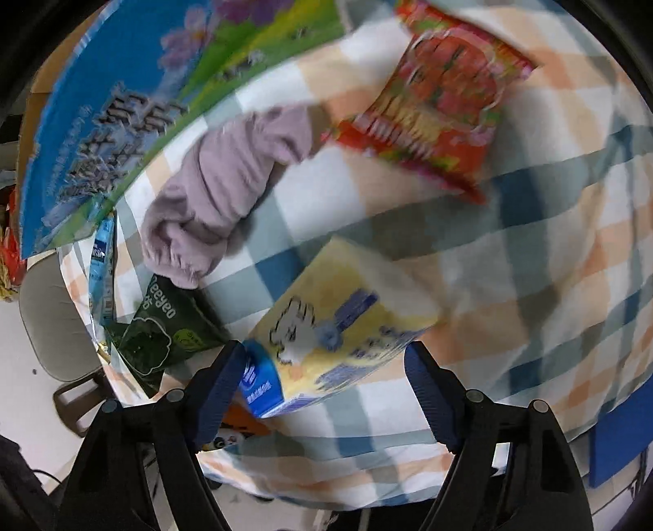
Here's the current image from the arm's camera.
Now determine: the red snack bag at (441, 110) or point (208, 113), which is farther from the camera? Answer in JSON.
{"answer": "point (208, 113)"}

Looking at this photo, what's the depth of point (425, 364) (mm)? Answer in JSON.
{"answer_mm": 87}

